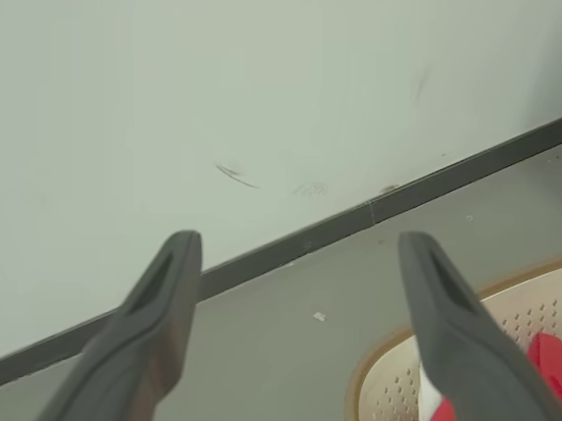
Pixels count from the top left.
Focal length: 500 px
How far into the scene is the point at (342, 201), counting from the camera? Report lengths in inches. A rough figure will do. Spell it out.
Twenty-seven inches

Please report the distance between the lens and the point at (412, 15). Report lengths in inches. A rough figure will do. Spell it out.
Twenty-one inches

How far off is the point at (508, 16) from whoever took this picture? Report lengths in inches. A rough figure will do. Spell it out.
Twenty-two inches

For this image, is the point at (319, 202) less than 50 inches away from the camera? Write 1 for yes and 0 for no.
1

How far into the scene is the point at (221, 344), counting from the camera? Report lengths in inches. A rough figure will do. Spell it out.
Twenty-five inches

Is the point at (238, 144) in excess of 40 inches from the lens? Write 1 for yes and 0 for no.
0

does the point at (375, 84) sit further than 50 inches away from the lens
Write 1 for yes and 0 for no.
0

